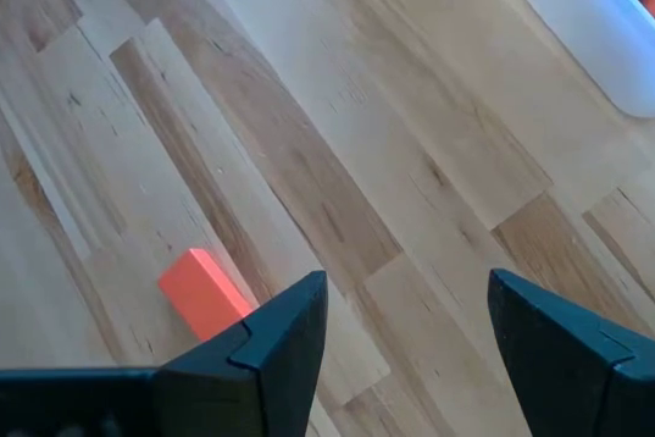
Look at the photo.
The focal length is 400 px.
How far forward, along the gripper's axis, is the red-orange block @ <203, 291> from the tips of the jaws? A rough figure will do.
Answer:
4 inches
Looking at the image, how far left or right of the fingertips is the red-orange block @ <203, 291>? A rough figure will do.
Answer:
Left 4 inches
